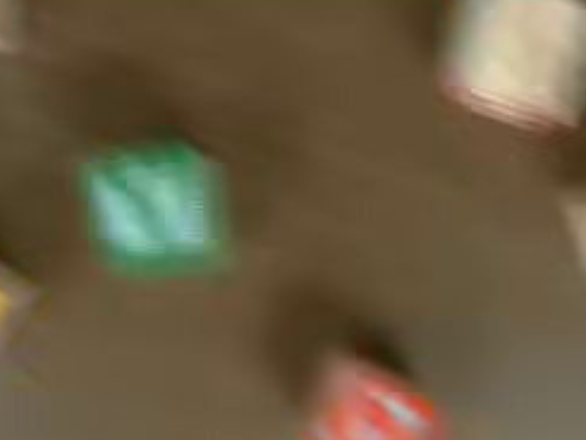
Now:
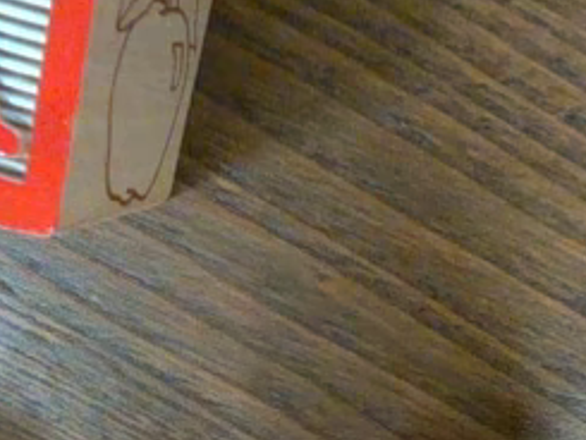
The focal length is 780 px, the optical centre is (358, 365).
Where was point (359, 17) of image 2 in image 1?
out of view
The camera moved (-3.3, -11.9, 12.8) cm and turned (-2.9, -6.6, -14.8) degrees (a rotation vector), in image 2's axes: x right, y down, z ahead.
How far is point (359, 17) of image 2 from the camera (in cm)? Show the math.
Match in image 1: out of view, so can't triangulate
Depth by eye ~ 8.7 cm
